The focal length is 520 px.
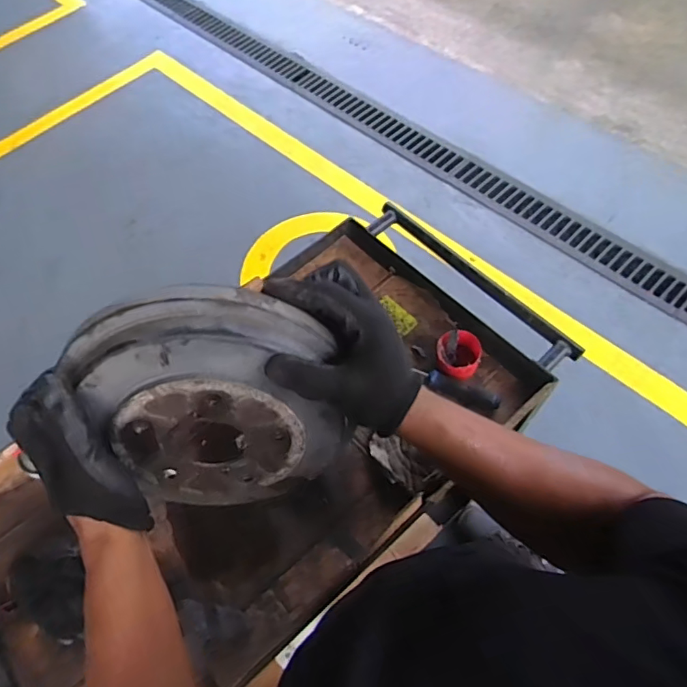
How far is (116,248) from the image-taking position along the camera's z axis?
195.4cm

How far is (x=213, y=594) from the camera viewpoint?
67.2cm

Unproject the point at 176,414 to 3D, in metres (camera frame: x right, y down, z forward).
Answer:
(-0.130, 0.055, 0.402)

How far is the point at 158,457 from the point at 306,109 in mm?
2249

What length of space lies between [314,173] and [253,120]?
17.98 inches

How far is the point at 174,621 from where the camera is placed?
0.408 metres

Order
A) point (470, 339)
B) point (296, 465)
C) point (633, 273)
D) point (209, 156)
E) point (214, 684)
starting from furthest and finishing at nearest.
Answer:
point (209, 156), point (633, 273), point (470, 339), point (214, 684), point (296, 465)

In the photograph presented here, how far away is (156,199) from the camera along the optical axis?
2098 mm

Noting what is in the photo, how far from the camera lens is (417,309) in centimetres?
85.4

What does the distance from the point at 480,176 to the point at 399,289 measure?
142.1cm

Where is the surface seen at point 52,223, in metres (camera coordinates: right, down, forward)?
(-1.097, -0.451, 1.943)

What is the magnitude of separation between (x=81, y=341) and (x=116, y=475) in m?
0.104

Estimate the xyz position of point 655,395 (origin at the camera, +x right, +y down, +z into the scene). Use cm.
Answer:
(91.9, 15.3, 152.0)

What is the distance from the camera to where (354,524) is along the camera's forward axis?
0.705m

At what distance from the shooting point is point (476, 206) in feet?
6.512

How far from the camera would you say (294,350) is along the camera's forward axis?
389mm

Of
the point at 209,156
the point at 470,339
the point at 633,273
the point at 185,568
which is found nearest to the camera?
the point at 185,568

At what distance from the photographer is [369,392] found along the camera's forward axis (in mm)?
404

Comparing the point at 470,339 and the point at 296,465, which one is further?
the point at 470,339

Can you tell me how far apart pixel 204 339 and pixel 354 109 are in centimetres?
224.6

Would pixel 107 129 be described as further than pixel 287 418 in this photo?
Yes

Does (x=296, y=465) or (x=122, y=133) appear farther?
(x=122, y=133)

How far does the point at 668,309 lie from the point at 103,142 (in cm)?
230.0
